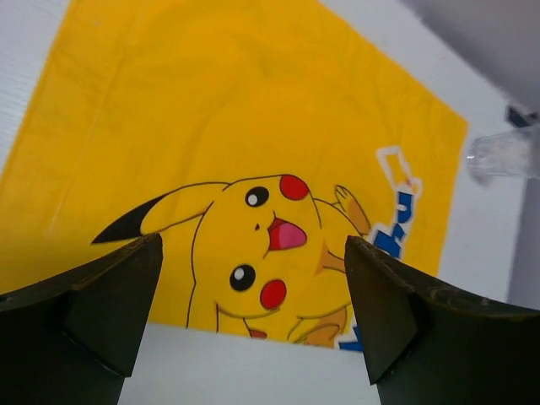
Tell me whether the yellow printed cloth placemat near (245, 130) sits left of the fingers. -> Yes
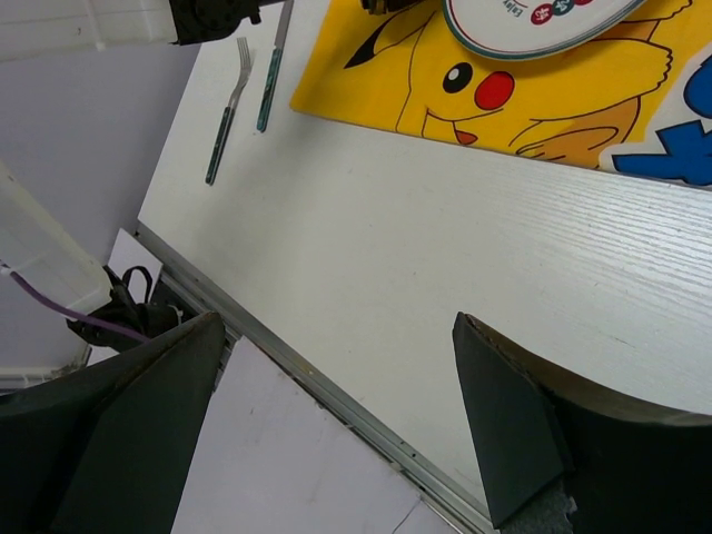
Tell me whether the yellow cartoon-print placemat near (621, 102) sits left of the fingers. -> No
